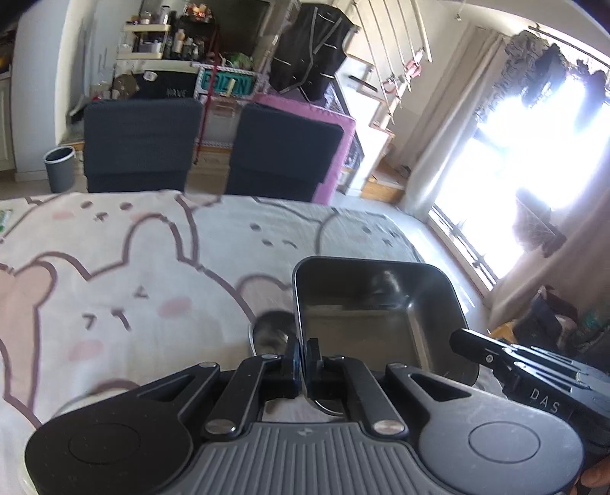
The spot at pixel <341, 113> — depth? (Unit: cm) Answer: 193.4
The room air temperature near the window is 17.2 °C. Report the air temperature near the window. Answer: The air temperature near the window is 17.2 °C.
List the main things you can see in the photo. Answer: A table with a cartoon-patterned cloth, a shiny metal container, chairs, a bin, a staircase, hanging clothes, a window with curtains, and a black gripper.
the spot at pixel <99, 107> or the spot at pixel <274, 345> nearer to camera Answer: spot at pixel <274, 345>
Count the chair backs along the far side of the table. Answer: Two chair backs
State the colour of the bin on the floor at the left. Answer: Dark grey
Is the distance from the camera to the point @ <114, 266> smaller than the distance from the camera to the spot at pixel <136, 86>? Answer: Yes
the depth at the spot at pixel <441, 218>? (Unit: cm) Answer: 275.7
